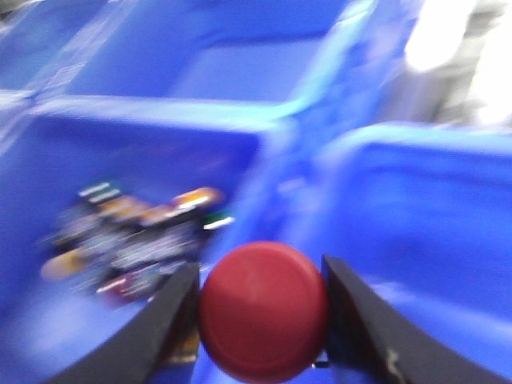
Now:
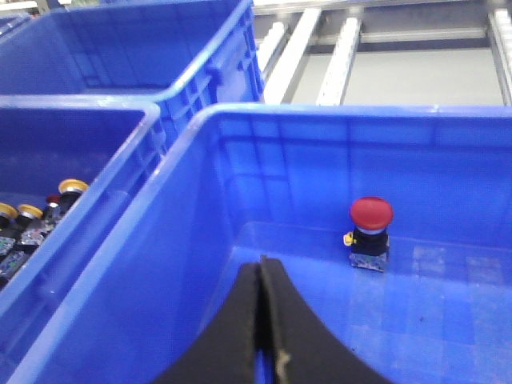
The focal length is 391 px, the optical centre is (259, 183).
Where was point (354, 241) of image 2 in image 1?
out of view
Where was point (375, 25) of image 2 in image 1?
out of view
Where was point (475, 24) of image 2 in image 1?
out of view
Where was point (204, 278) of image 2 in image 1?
hidden
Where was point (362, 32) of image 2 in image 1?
out of view
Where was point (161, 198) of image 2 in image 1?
hidden
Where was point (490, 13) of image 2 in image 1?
out of view
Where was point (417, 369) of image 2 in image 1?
out of view
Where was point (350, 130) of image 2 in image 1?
out of view
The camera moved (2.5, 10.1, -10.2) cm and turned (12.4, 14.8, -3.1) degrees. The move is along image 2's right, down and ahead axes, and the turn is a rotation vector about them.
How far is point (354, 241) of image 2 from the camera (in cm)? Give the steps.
Match in image 1: out of view, so can't triangulate
Estimated depth ≈ 37.0 cm
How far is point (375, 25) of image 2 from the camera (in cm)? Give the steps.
Match in image 1: out of view, so can't triangulate
Estimated depth ≈ 83.8 cm
